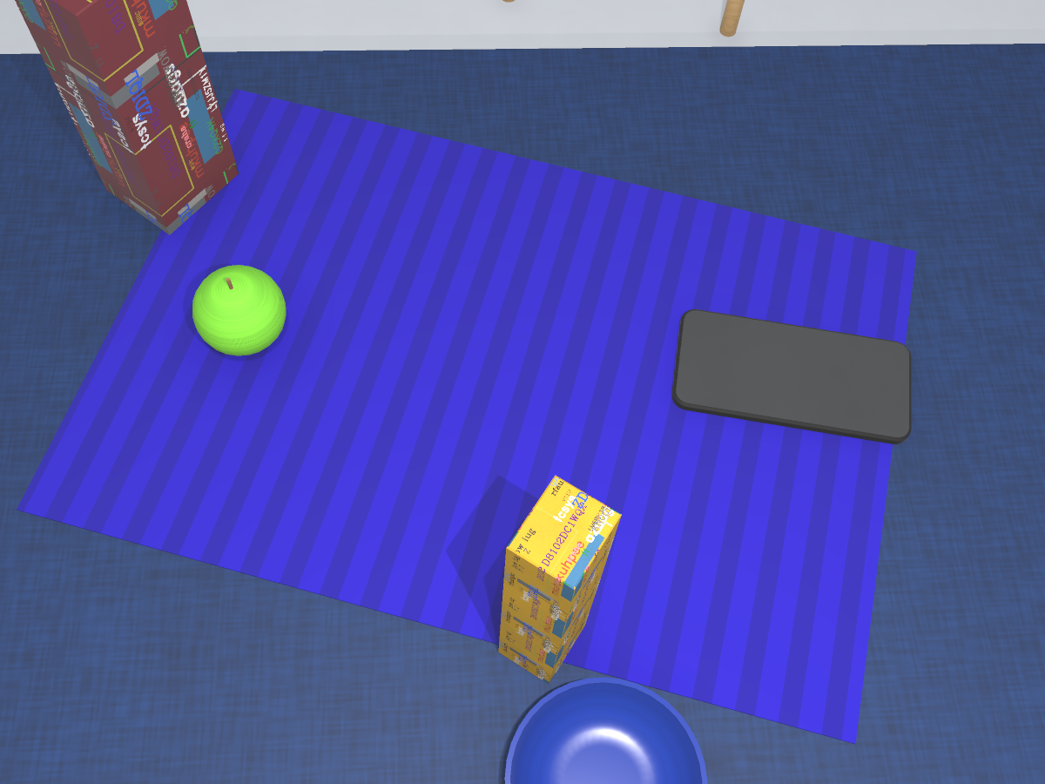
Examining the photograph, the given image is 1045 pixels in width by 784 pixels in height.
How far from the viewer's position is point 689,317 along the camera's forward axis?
0.76 metres

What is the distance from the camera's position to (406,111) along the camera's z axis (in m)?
0.85

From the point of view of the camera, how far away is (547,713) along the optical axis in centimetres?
62.9

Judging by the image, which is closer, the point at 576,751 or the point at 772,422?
the point at 576,751

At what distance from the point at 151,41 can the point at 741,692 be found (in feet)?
1.73

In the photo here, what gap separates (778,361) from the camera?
2.462 ft

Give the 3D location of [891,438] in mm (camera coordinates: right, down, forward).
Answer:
(245, 31, 728)

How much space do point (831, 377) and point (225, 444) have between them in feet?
1.34

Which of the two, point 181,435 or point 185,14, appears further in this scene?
point 181,435

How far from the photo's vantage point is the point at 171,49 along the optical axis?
2.233 ft

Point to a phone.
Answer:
(793, 376)

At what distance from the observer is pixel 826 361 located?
29.60 inches

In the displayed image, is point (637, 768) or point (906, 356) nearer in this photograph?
point (637, 768)

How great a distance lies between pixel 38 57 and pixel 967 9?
1616mm

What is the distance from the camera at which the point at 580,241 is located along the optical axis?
2.623 ft

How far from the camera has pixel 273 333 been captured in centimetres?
72.2

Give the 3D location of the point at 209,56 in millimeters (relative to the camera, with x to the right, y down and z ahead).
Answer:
(-248, -266, 869)

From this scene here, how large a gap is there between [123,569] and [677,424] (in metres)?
0.37
